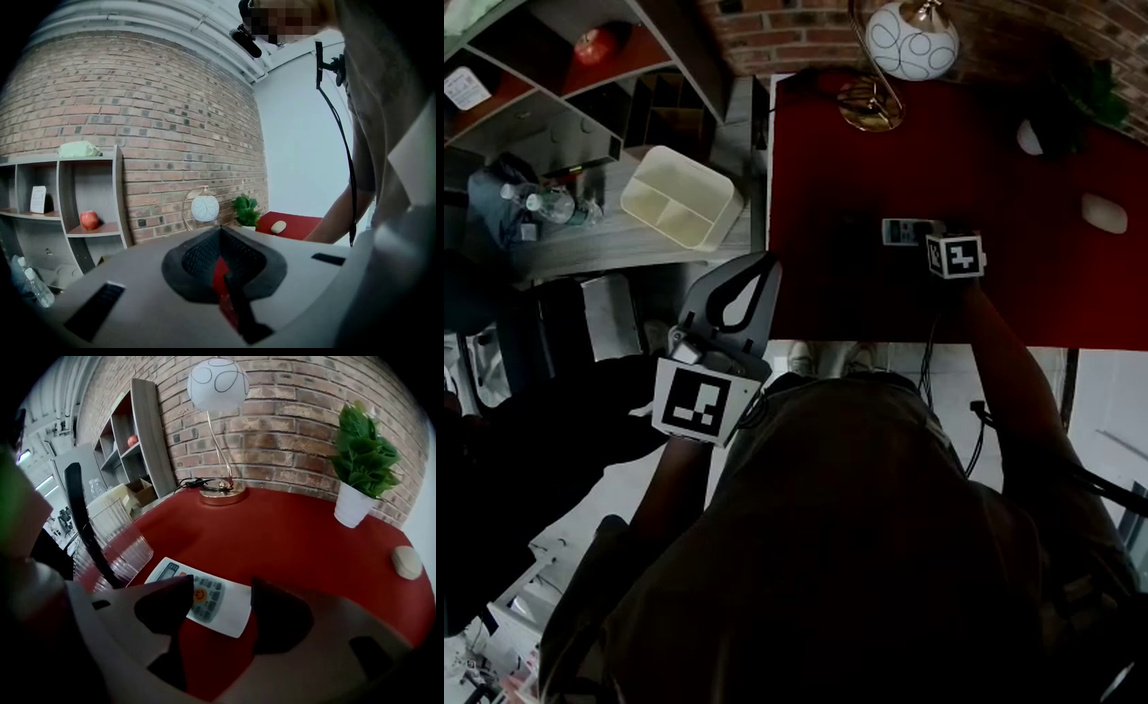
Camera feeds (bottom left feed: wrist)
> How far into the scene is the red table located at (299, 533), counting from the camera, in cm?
17.9 cm.
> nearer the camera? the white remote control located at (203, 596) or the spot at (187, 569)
The white remote control located at (203, 596).
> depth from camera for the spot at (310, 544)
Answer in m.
0.154 m.
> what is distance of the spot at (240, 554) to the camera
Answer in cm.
15.8 cm.
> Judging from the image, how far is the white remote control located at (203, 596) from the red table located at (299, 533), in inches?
8.1 in.
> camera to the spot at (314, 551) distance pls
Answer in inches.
5.6 in.
